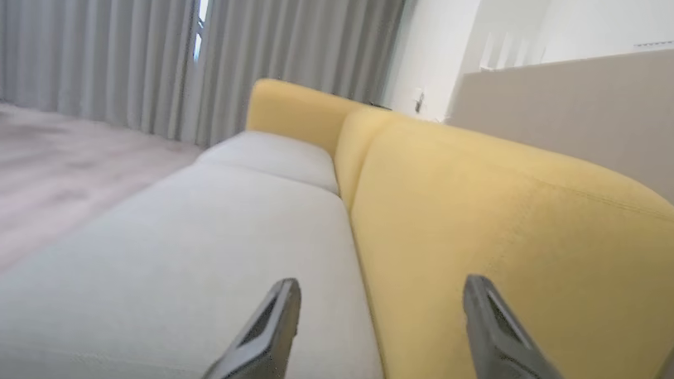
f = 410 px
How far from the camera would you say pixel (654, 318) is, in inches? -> About 16.5 in from the camera.
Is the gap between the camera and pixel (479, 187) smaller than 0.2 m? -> No.
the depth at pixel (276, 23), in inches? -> 134.3 in or so.
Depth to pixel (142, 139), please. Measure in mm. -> 3286 mm.
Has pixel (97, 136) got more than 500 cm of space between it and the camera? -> No.
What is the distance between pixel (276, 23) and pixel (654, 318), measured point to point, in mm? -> 3401 mm or so.
